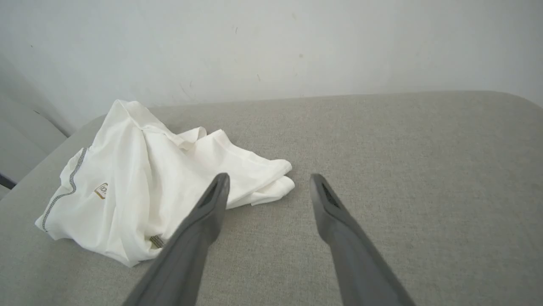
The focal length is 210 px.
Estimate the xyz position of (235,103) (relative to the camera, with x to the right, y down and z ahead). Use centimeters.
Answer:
(-8.1, -11.6, 49.2)

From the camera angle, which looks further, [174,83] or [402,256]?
[174,83]

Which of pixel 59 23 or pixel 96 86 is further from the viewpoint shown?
pixel 96 86

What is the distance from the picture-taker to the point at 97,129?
529 millimetres

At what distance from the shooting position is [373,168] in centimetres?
27.6

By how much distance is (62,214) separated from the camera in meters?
0.289

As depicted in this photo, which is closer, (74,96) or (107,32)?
(107,32)

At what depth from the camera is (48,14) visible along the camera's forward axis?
0.576 metres

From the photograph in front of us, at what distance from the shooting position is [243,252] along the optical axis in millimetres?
232

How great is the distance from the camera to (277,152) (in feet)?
1.070

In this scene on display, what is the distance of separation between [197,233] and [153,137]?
31.7 cm

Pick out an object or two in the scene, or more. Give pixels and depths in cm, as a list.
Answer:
- shirt (139, 183): 26.6 cm

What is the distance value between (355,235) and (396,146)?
27.5cm

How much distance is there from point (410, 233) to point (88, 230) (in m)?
0.389

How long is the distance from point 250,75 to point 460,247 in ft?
1.857

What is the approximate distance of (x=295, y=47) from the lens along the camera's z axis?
1.693ft

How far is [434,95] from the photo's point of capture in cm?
39.4

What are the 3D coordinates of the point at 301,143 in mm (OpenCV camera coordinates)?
(50, -13, 332)
